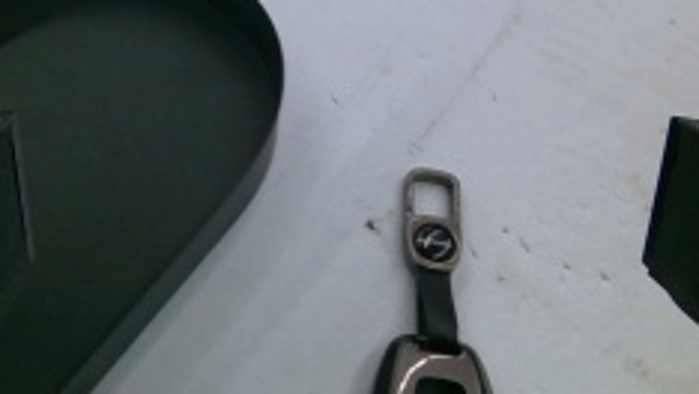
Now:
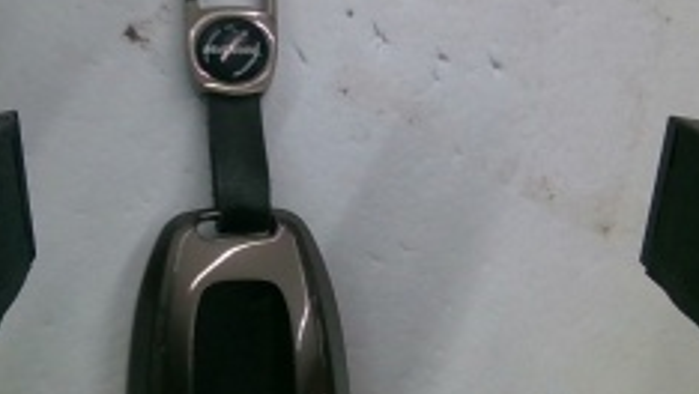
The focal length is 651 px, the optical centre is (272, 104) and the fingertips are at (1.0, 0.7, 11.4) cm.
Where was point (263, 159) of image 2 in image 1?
[452, 311]
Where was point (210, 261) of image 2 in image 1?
[421, 359]
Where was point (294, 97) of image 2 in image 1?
[469, 278]
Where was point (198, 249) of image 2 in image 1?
[413, 355]
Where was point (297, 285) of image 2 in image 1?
[474, 388]
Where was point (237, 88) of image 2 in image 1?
[435, 265]
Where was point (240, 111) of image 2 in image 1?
[437, 279]
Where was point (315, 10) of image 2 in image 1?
[483, 225]
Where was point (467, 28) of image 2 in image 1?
[584, 250]
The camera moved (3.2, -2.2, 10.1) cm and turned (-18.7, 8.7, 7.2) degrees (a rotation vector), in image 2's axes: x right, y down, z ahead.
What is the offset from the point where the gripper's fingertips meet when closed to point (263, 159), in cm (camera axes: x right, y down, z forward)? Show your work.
Same point in image 1: (452, 311)
Lens distortion: small
Without the rotation = (452, 311) rotated by (18.7, -8.7, -7.2) degrees = (353, 73)
Parallax in x = 353 - 263 = 90 px
Pixels from centre = 353 - 272 = 81 px
Depth = (focal length · move right - pixels from centre · move ahead) / parallax = (651 · 3.2 - 81 · 10.1) / 90 = (2083.2 - 818.1) / 90 = 1265.1 / 90 = 14.1 cm
Right of the camera = (x - centre x) · depth / focal length = (263 - 272) · 14.1 / 651 = -0.2 cm
Down from the camera = (y - centre y) · depth / focal length = (159 - 104) · 14.1 / 651 = 1.2 cm
Offset = (right, down, depth) - fingertips = (-0.2, 1.2, 14.1) - (1.0, 0.7, 11.4) = (-1.2, 0.5, 2.7) cm
Between the fingers? no
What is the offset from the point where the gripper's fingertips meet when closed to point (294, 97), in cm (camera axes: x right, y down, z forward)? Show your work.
Same point in image 1: (469, 278)
Lens distortion: small
Without the rotation = (469, 278) rotated by (18.7, -8.7, -7.2) degrees = (367, 41)
Parallax in x = 367 - 294 = 73 px
Pixels from centre = 367 - 272 = 95 px
Depth = (focal length · move right - pixels from centre · move ahead) / parallax = (651 · 3.2 - 95 · 10.1) / 73 = (2083.2 - 959.5) / 73 = 1123.7 / 73 = 15.4 cm
Right of the camera = (x - centre x) · depth / focal length = (294 - 272) · 15.4 / 651 = 0.5 cm
Down from the camera = (y - centre y) · depth / focal length = (97 - 104) · 15.4 / 651 = -0.2 cm
Offset = (right, down, depth) - fingertips = (0.5, -0.2, 15.4) - (1.0, 0.7, 11.4) = (-0.5, -0.9, 4.0) cm
Between the fingers? no
